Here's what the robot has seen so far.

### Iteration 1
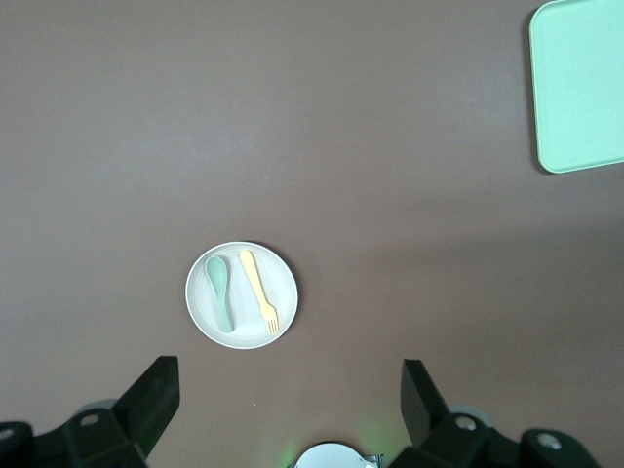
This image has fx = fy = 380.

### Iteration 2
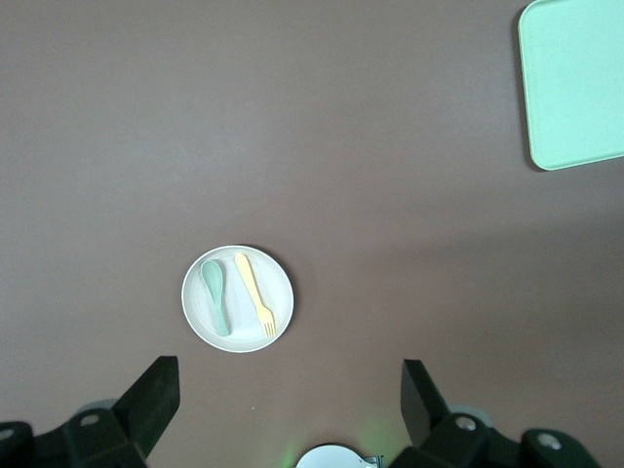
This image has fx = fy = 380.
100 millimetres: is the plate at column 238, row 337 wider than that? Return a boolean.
true
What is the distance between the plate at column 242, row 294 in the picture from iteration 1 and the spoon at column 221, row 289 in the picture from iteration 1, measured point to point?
37 millimetres
